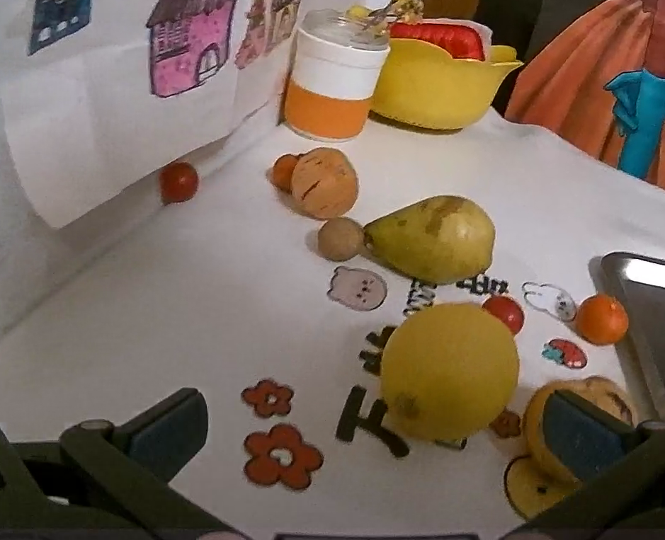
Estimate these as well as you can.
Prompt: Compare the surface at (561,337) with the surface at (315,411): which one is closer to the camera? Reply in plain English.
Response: Closer: the surface at (315,411)

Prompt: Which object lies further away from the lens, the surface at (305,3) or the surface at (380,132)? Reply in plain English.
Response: The surface at (380,132) sits farther back.

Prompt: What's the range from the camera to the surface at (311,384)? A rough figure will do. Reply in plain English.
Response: Its depth is about 228mm.

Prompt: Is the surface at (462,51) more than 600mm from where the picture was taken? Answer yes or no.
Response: No

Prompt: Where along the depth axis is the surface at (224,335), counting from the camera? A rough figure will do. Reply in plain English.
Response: The surface at (224,335) sits about 242mm away.

